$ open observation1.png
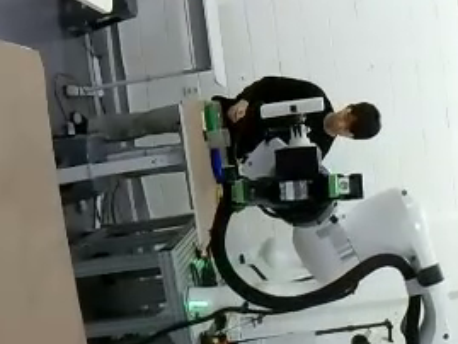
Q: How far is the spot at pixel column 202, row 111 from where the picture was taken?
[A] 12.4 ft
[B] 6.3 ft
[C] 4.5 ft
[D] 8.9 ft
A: [D] 8.9 ft
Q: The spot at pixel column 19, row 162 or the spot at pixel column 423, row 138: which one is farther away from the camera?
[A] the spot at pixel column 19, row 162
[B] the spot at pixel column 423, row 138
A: [B] the spot at pixel column 423, row 138
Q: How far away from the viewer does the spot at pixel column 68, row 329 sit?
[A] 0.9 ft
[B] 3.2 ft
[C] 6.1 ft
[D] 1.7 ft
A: [B] 3.2 ft
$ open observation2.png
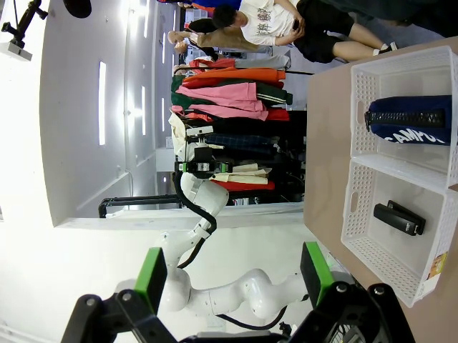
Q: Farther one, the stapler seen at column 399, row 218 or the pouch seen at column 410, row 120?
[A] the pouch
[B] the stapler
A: [B] the stapler
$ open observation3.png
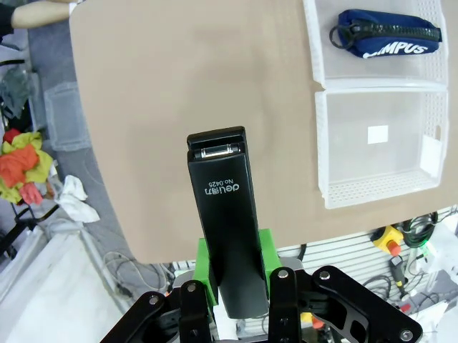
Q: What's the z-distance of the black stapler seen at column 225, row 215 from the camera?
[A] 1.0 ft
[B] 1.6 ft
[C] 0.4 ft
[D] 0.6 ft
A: [C] 0.4 ft
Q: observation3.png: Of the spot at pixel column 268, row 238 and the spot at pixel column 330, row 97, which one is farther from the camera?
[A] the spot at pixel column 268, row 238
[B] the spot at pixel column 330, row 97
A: [B] the spot at pixel column 330, row 97
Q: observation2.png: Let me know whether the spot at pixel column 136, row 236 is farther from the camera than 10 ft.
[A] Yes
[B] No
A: [B] No
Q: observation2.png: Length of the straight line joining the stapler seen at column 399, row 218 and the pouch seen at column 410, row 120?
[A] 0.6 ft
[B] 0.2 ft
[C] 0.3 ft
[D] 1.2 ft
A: [A] 0.6 ft
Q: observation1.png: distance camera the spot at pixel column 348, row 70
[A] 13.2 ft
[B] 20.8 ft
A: [A] 13.2 ft
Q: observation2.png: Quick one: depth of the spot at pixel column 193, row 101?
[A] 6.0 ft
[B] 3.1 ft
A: [A] 6.0 ft
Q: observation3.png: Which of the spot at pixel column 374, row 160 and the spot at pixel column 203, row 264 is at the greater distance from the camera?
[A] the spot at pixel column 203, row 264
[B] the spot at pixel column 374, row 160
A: [B] the spot at pixel column 374, row 160
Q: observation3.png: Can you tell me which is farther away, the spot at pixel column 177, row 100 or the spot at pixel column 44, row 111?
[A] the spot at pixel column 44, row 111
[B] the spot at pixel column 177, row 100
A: [A] the spot at pixel column 44, row 111
